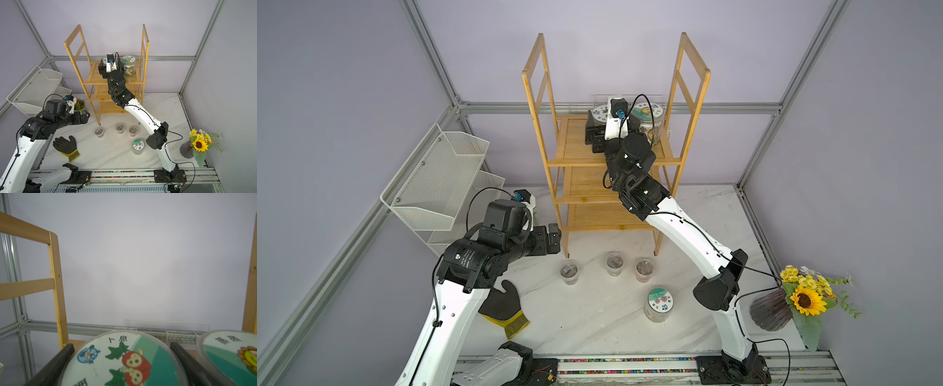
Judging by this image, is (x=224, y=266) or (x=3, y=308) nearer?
(x=224, y=266)

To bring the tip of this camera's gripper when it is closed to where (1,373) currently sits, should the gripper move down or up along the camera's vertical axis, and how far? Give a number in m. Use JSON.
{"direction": "down", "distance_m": 0.181}

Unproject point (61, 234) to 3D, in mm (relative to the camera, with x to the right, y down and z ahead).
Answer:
(-255, -194, 390)

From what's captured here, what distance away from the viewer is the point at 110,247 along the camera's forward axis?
0.374 metres

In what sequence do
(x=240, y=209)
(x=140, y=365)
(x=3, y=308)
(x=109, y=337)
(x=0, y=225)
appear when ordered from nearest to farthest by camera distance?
(x=140, y=365), (x=109, y=337), (x=0, y=225), (x=240, y=209), (x=3, y=308)

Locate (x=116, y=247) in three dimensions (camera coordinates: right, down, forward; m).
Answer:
(-0.045, -0.137, 0.372)

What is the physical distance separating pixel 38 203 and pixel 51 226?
3.72 inches

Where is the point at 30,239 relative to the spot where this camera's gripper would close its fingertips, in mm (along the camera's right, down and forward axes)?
(-146, -121, 60)

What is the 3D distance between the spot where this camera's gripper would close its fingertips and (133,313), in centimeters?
31.1

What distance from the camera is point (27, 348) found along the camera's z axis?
48.6 cm

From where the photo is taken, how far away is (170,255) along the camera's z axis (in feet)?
1.167

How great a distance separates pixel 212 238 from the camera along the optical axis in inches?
13.21

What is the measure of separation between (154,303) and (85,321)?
0.941ft

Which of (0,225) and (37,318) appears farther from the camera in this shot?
(37,318)

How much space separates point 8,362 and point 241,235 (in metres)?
0.952

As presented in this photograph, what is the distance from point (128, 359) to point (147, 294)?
32.2 centimetres

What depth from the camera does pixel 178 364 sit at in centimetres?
7.5

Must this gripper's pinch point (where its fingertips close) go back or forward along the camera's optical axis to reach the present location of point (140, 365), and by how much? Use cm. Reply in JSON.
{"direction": "back", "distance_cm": 2.8}

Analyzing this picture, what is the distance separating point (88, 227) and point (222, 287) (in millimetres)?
480

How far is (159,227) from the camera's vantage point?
1.135 feet

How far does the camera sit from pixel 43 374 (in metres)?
0.061

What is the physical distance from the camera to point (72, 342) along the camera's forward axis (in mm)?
226

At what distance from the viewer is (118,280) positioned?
1.283ft

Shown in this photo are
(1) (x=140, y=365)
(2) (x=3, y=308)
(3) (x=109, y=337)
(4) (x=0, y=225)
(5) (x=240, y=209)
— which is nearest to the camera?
(1) (x=140, y=365)

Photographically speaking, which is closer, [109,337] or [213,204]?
[109,337]

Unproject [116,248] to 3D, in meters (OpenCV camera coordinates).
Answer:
(-0.044, -0.135, 0.372)

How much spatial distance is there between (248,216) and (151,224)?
0.261 m
